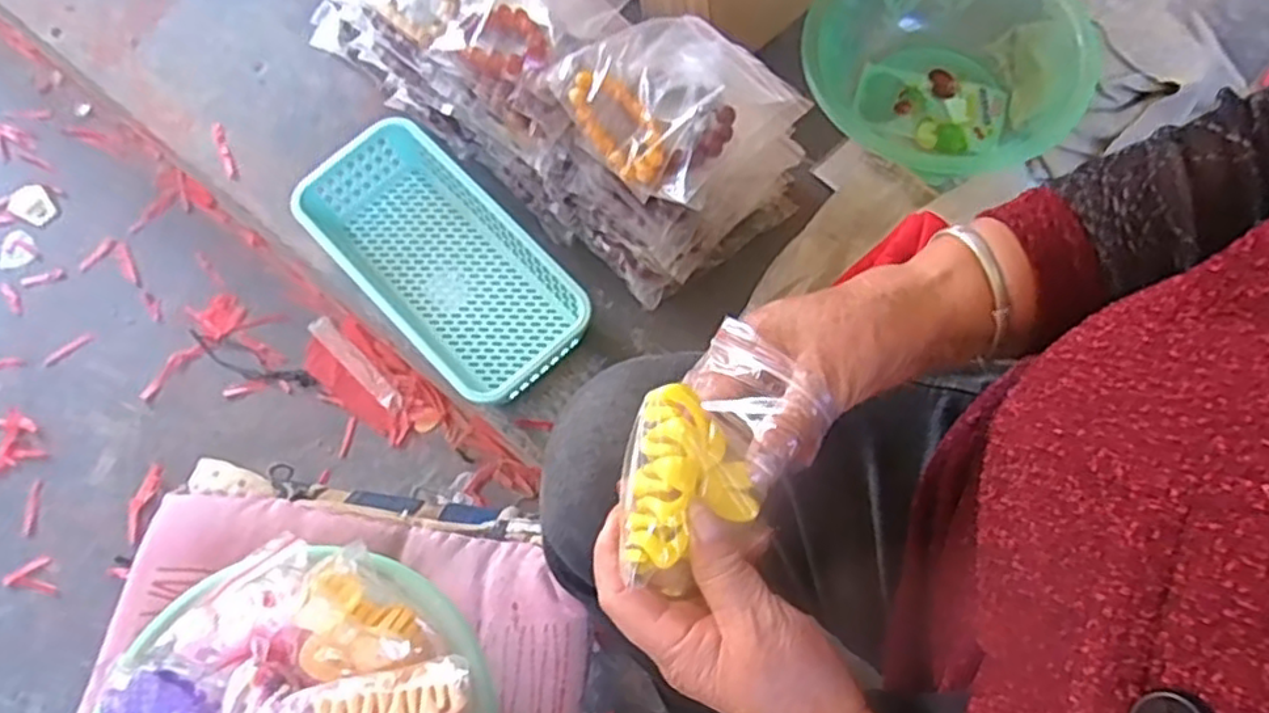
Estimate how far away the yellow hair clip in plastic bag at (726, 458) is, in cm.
34.8
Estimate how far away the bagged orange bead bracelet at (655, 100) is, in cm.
58.4
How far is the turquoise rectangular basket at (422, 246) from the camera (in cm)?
67.4
